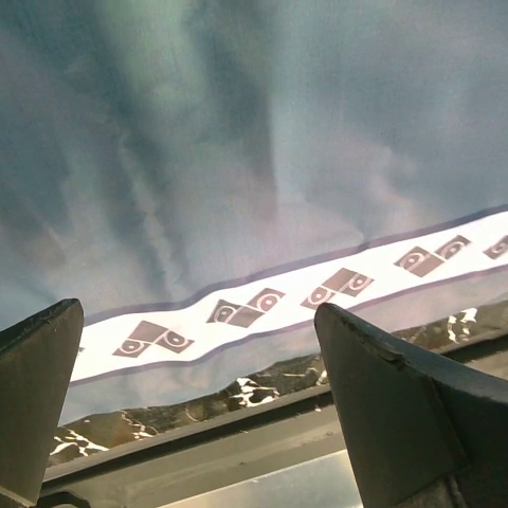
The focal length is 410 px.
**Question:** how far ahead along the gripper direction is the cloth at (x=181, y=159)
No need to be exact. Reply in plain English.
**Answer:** The approach-axis offset between the TCP and the cloth at (x=181, y=159) is 4 centimetres.

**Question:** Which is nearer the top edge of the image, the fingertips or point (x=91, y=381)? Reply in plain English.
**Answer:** The fingertips are nearer the top of the image than point (x=91, y=381).

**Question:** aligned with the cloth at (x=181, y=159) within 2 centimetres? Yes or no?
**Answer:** No

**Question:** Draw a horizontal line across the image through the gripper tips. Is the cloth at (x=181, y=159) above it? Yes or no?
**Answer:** Yes.

